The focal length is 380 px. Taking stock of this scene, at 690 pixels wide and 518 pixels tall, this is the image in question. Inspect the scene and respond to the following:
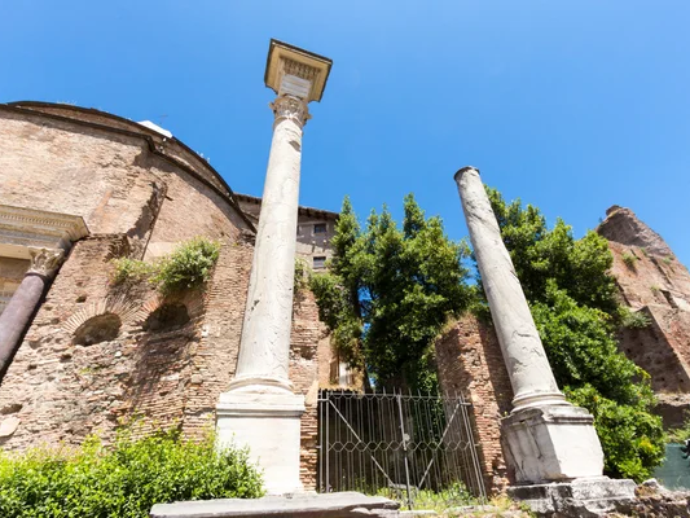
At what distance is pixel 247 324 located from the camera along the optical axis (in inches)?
186

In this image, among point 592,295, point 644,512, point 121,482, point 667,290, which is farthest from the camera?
point 667,290

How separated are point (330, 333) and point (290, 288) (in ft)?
28.3

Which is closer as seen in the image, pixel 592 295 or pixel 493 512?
pixel 493 512

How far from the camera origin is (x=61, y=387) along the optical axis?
694 centimetres

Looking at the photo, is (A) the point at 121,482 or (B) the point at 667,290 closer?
(A) the point at 121,482

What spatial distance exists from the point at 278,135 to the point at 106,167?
8277 millimetres

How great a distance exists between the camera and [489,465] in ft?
20.5

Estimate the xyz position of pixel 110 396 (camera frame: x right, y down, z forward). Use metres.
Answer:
(-4.06, 2.40, 6.82)

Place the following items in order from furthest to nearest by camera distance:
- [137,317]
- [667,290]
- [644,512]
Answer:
1. [667,290]
2. [137,317]
3. [644,512]

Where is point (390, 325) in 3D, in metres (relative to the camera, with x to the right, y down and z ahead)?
(1.39, 2.02, 11.53)

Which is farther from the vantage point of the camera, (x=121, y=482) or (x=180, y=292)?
(x=180, y=292)

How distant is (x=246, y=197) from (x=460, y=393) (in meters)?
21.1

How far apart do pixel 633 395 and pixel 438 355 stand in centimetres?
382

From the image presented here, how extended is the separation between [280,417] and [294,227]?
2.66 m

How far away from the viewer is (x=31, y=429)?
256 inches

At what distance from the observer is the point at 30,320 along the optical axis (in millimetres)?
7717

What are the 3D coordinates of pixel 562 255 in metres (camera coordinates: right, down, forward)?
(6.11, -0.09, 10.49)

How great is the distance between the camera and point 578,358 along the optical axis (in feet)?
24.5

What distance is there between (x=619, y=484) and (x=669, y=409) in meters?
11.1

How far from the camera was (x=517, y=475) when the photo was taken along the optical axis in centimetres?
545

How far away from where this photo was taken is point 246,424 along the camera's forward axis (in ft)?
12.6

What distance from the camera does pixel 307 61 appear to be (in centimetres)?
713
